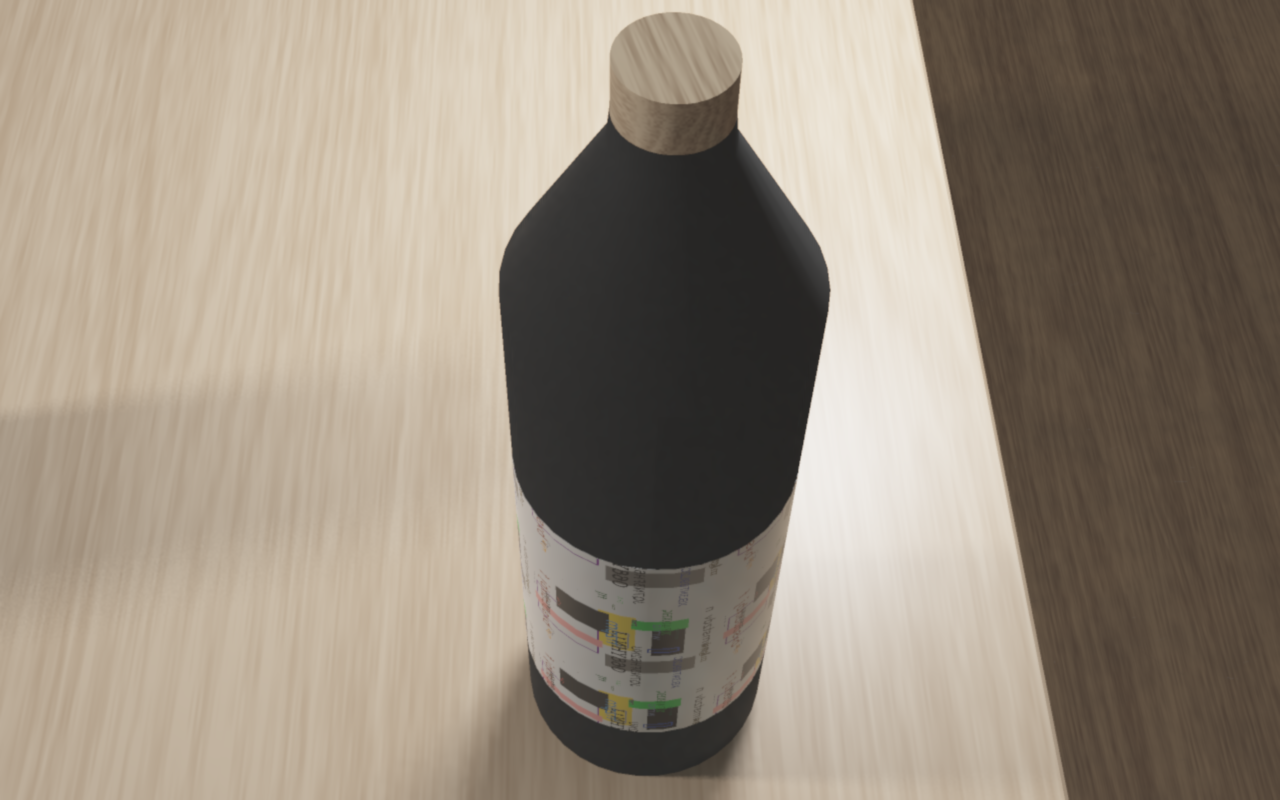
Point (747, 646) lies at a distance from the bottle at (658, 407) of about 161 mm.
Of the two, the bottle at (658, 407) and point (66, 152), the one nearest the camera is the bottle at (658, 407).
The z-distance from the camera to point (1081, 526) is 1631 mm.
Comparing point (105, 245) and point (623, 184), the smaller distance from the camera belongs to point (623, 184).
